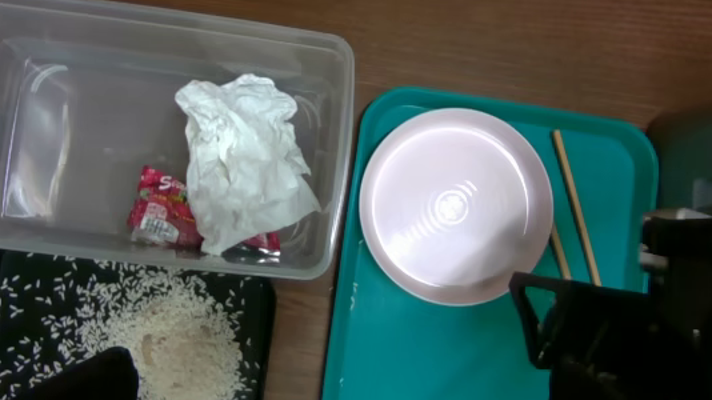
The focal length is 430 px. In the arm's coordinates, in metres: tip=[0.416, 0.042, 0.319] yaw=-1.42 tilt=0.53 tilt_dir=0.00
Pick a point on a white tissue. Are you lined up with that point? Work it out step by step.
White tissue: pixel (251, 196)
Where the gripper would land: (314, 276)
Gap right in the picture ~ -0.056 m
Gap up in the picture ~ 0.071 m
Picture right, in the arm's axes = (cos(yaw), sin(yaw)) = (cos(-1.42), sin(-1.42)) = (0.150, -0.989)
Picture up, in the arm's axes = (-sin(yaw), cos(yaw)) = (0.989, 0.150)
Move = gap right * picture right + gap up * picture up = -0.056 * (0.150, -0.989) + 0.071 * (0.989, 0.150) = (0.062, 0.066) m
Target = tip + move = (0.416, 0.042) + (0.062, 0.066) = (0.478, 0.108) m
Distance to move = sqrt(0.062**2 + 0.066**2) = 0.091 m
Lined up (within 0.02 m)? 0.091 >= 0.02, so no
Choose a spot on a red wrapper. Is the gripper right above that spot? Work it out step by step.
Red wrapper: pixel (162, 223)
Where the gripper would land: (314, 276)
Gap right in the picture ~ -0.133 m
Gap up in the picture ~ 0.048 m
Picture right, in the arm's axes = (cos(yaw), sin(yaw)) = (cos(-1.42), sin(-1.42)) = (0.150, -0.989)
Picture up, in the arm's axes = (-sin(yaw), cos(yaw)) = (0.989, 0.150)
Move = gap right * picture right + gap up * picture up = -0.133 * (0.150, -0.989) + 0.048 * (0.989, 0.150) = (0.028, 0.139) m
Target = tip + move = (0.416, 0.042) + (0.028, 0.139) = (0.444, 0.181) m
Distance to move = sqrt(0.028**2 + 0.139**2) = 0.142 m
Lined up (within 0.02 m)? 0.142 >= 0.02, so no
